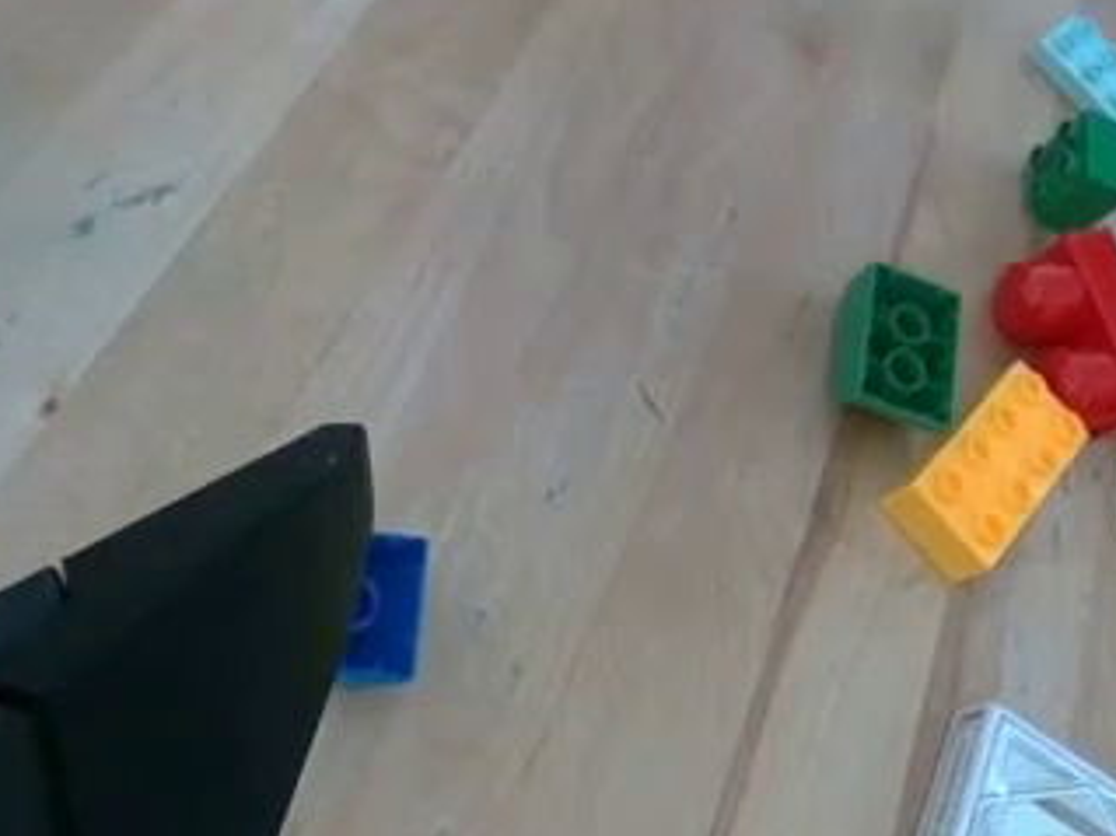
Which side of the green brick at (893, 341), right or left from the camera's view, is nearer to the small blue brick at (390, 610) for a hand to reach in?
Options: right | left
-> left
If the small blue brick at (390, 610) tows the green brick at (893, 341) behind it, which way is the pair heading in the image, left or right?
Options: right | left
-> left
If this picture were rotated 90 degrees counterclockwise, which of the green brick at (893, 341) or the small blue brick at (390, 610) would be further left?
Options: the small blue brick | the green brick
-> the green brick
